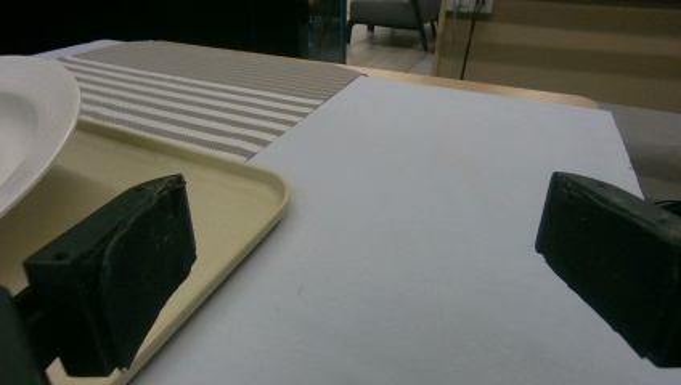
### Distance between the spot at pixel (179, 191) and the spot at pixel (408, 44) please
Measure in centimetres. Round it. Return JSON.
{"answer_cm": 368}

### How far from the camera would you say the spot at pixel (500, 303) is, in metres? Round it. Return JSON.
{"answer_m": 0.17}

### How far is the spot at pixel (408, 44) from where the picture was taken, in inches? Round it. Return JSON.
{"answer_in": 134}

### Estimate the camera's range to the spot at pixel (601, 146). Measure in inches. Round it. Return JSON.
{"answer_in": 12}

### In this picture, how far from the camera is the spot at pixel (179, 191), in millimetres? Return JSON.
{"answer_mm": 83}

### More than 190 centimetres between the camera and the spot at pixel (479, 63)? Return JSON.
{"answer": false}

